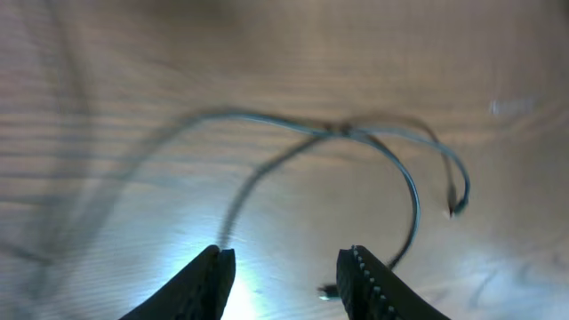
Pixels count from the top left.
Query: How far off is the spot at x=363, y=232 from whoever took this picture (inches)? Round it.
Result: 12 inches
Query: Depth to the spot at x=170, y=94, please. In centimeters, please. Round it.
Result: 23 centimeters
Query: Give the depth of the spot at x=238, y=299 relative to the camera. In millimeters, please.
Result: 270 millimeters
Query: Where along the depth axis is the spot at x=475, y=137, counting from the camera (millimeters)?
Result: 354 millimeters
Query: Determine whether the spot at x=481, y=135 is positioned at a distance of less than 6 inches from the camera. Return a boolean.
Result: false
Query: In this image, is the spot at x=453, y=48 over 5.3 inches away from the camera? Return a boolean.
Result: true
